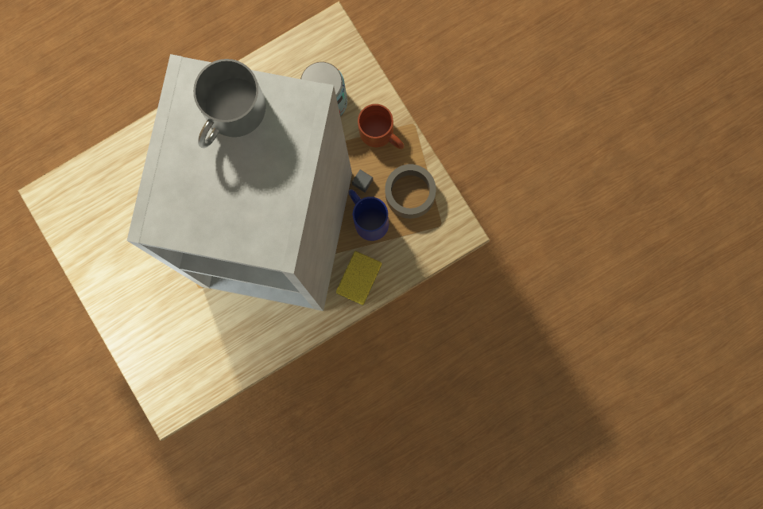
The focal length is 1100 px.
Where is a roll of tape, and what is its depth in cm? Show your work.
Position in the image: (408, 172)
Edges: (406, 217), (414, 164)
Apparent span = √((414 − 406)² + (217 − 164)²) = 54 px
Actual span ≈ 10.6 cm
Distance from the camera = focal length × actual span ÷ apparent span = 1100 × 10.6 ÷ 54 = 215.9 cm
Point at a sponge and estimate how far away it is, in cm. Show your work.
Position in the image: (358, 277)
Edges: (349, 298), (368, 256)
Apparent span = √((368 − 349)² + (298 − 256)²) = 46 px
Actual span ≈ 9.0 cm
Distance from the camera = focal length × actual span ÷ apparent span = 1100 × 9.0 ÷ 46 = 215.2 cm
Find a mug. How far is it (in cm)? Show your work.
Position in the image: (228, 100)
Edges: (225, 58), (233, 136)
Apparent span = √((233 − 225)² + (136 − 58)²) = 78 px
Actual span ≈ 11.0 cm
Distance from the camera = focal length × actual span ÷ apparent span = 1100 × 11.0 ÷ 78 = 155.1 cm
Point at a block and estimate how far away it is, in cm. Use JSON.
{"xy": [362, 180], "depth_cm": 216.8}
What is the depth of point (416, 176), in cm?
219.5
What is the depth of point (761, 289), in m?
2.800
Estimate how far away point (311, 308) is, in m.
2.152
